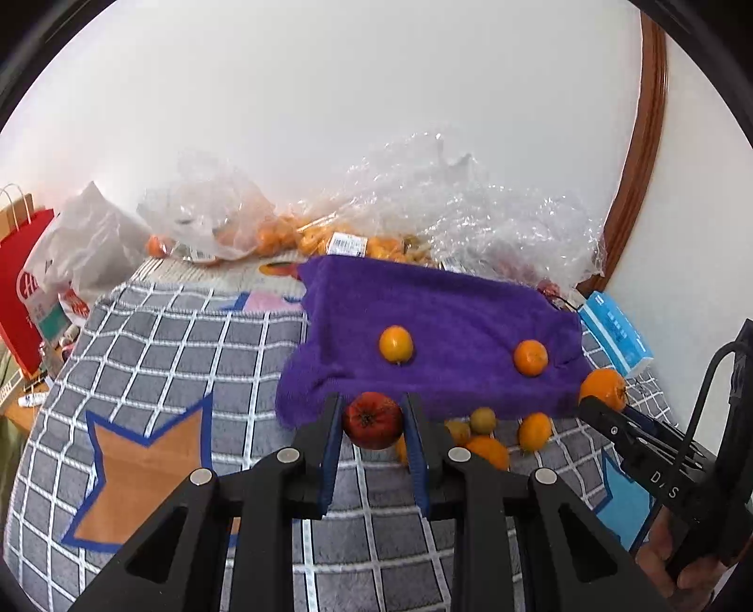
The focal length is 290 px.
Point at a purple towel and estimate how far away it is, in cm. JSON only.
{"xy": [438, 325], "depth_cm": 34.0}
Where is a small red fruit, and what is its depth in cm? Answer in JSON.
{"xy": [373, 420], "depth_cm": 10.7}
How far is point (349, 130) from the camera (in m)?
0.38
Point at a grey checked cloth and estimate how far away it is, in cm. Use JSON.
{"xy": [165, 349], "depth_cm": 23.2}
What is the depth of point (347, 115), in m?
0.36
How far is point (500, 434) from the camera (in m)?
0.24
